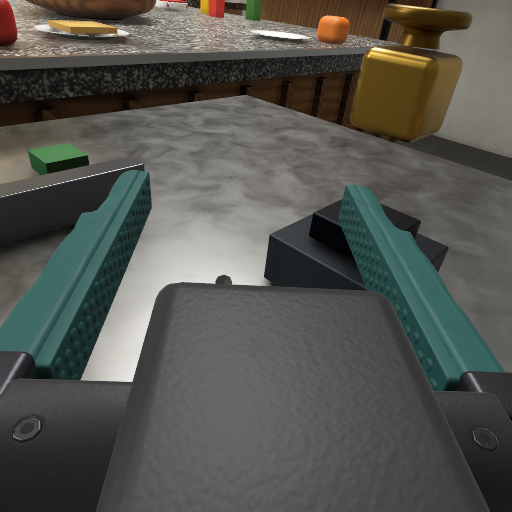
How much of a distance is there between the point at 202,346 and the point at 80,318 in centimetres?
6.2

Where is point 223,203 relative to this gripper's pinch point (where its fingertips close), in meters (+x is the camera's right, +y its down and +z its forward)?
(-0.038, -0.042, 0.333)

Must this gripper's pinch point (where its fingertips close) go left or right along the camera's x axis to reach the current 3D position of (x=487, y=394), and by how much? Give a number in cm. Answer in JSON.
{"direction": "right", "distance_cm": 4.3}

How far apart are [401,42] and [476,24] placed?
4.227 meters

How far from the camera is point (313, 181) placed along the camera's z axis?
587 millimetres

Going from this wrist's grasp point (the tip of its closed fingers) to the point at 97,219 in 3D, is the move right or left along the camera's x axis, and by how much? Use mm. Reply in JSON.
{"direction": "left", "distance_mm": 46}

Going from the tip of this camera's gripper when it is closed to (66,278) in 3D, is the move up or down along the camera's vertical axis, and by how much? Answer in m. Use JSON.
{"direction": "down", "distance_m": 0.031}

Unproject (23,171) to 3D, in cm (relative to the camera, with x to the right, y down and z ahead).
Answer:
(-30.9, -11.2, 52.0)

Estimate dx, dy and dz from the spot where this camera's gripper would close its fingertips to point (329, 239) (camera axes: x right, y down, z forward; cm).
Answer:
(6.7, 1.1, 17.0)

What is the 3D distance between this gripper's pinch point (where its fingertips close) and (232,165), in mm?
458

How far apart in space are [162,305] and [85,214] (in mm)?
91

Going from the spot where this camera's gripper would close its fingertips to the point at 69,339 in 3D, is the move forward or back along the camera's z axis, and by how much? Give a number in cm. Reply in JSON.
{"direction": "back", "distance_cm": 8.1}

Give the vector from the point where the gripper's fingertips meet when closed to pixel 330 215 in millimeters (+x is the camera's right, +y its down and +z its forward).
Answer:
(68, -9, 170)

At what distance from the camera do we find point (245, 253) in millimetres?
410

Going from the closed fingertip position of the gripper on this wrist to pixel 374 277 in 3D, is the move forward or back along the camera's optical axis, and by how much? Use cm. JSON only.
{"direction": "back", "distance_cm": 4.0}

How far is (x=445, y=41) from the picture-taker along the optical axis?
372.6cm

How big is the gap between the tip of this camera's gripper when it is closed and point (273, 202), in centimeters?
35.3

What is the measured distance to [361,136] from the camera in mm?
808

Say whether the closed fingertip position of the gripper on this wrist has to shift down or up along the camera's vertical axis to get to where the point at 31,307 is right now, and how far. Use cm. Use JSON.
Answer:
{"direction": "down", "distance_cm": 3.7}

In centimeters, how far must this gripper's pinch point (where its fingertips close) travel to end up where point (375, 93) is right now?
16.2
